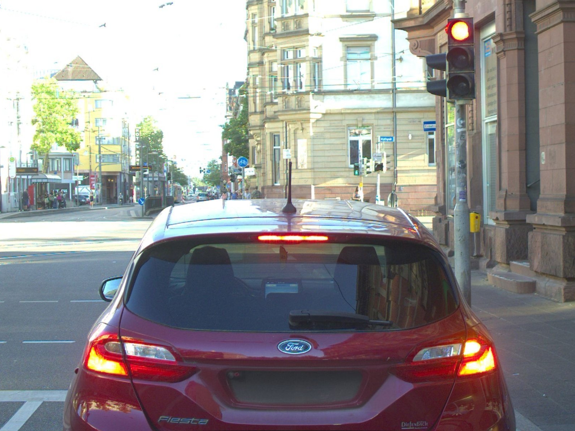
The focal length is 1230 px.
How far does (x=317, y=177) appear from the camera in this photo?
63.0 m

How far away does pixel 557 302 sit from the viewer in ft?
48.3

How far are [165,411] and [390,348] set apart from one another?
0.79 m

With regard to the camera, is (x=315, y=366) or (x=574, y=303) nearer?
(x=315, y=366)

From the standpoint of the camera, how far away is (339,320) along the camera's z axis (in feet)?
13.8

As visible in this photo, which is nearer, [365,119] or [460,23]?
[460,23]

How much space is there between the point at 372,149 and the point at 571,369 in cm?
5331

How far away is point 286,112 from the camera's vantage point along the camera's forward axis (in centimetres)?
6353

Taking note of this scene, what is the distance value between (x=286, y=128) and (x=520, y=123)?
52.3 meters

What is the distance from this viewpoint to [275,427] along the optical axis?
13.8 feet

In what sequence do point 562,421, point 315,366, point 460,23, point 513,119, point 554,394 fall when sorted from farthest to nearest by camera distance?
point 460,23
point 513,119
point 554,394
point 562,421
point 315,366

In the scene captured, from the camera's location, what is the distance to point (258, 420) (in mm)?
4149

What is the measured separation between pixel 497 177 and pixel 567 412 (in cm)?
1188

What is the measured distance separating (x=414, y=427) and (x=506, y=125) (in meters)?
15.9

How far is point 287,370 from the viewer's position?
4.13 metres

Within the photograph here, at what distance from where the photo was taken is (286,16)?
63.5m

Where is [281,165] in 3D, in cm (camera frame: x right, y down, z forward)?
(-33, -283, 6981)

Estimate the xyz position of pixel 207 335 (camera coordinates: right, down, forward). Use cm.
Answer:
(-28, 42, 430)

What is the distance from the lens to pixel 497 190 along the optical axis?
19824 millimetres

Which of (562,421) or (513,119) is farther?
(513,119)

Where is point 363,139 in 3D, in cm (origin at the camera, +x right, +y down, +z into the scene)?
(390, -387, 6302)

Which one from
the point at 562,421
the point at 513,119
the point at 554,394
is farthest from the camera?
the point at 513,119

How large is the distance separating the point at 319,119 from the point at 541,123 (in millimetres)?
45316
